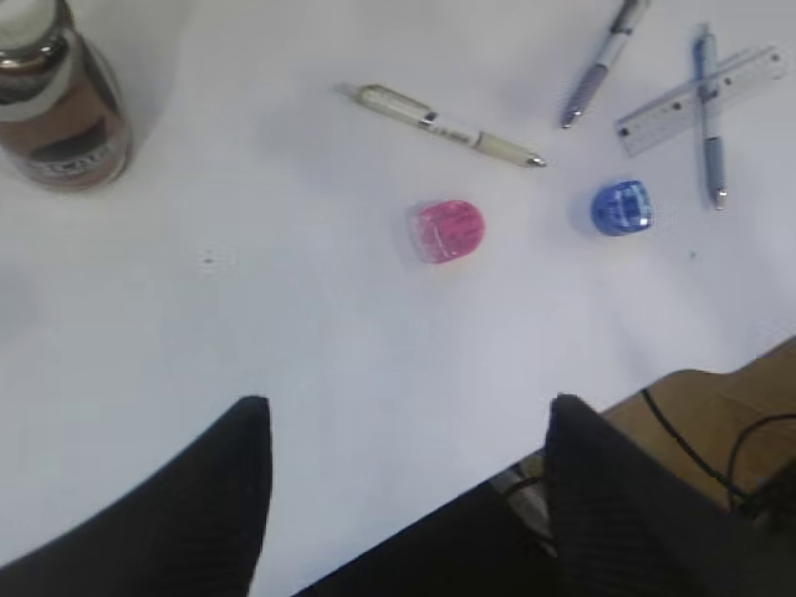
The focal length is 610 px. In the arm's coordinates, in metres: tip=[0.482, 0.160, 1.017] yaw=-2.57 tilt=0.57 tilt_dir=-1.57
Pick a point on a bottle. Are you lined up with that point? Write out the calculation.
Bottle: pixel (65, 129)
Spot straight below the gripper: (265, 372)
Gap right in the picture ≈ -0.092 m
Gap up in the picture ≈ 0.103 m
Picture right, in the arm's axes = (cos(yaw), sin(yaw)) = (cos(-2.57), sin(-2.57)) = (-0.841, -0.541)
Picture up, in the arm's axes = (-sin(yaw), cos(yaw)) = (0.541, -0.841)
Move = gap right × picture right + gap up × picture up = -0.092 × (-0.841, -0.541) + 0.103 × (0.541, -0.841) = (0.133, -0.037) m
New position = tip + move = (0.482, 0.160) + (0.133, -0.037) = (0.615, 0.123) m
Distance to move = √(0.133² + (-0.037)²) = 0.138 m
Lined up (within 0.02 m)? 0.138 ≥ 0.02, so no
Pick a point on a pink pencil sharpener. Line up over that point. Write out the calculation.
Pink pencil sharpener: pixel (449, 229)
Spot straight below the gripper: (265, 372)
Gap right in the picture ≈ 0.109 m
Gap up in the picture ≈ 0.089 m
Picture right, in the arm's axes = (cos(yaw), sin(yaw)) = (cos(-2.57), sin(-2.57)) = (-0.841, -0.541)
Picture up, in the arm's axes = (-sin(yaw), cos(yaw)) = (0.541, -0.841)
Move = gap right × picture right + gap up × picture up = 0.109 × (-0.841, -0.541) + 0.089 × (0.541, -0.841) = (-0.044, -0.134) m
New position = tip + move = (0.482, 0.160) + (-0.044, -0.134) = (0.438, 0.026) m
Distance to move = √((-0.044)² + (-0.134)²) = 0.141 m
Lined up to begin with (within 0.02 m)? 0.141 ≥ 0.02, so no
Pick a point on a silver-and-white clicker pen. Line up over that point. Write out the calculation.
Silver-and-white clicker pen: pixel (382, 100)
Spot straight below the gripper: (265, 372)
Gap right in the picture ≈ 0.066 m
Gap up in the picture ≈ 0.169 m
Picture right, in the arm's axes = (cos(yaw), sin(yaw)) = (cos(-2.57), sin(-2.57)) = (-0.841, -0.541)
Picture up, in the arm's axes = (-sin(yaw), cos(yaw)) = (0.541, -0.841)
Move = gap right × picture right + gap up × picture up = 0.066 × (-0.841, -0.541) + 0.169 × (0.541, -0.841) = (0.036, -0.178) m
New position = tip + move = (0.482, 0.160) + (0.036, -0.178) = (0.518, -0.018) m
Distance to move = √(0.036² + (-0.178)²) = 0.182 m
Lined up to begin with (within 0.02 m)? 0.182 ≥ 0.02, so no
